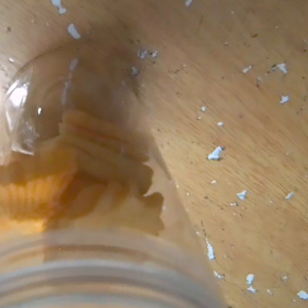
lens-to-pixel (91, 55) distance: 15.7 cm.
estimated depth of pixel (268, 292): 24.9 cm.
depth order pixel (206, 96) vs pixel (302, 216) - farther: Pixel (302, 216).
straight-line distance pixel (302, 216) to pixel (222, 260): 4.7 cm.
